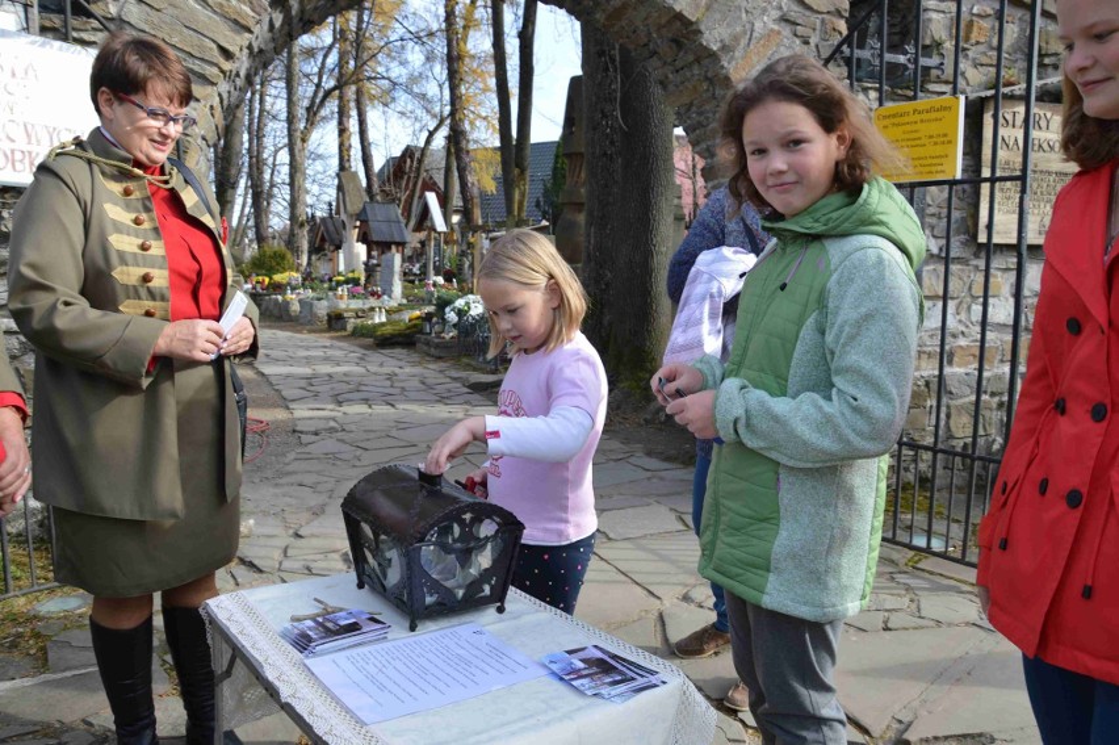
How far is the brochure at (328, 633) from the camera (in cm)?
161.5
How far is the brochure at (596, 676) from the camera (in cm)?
147.7
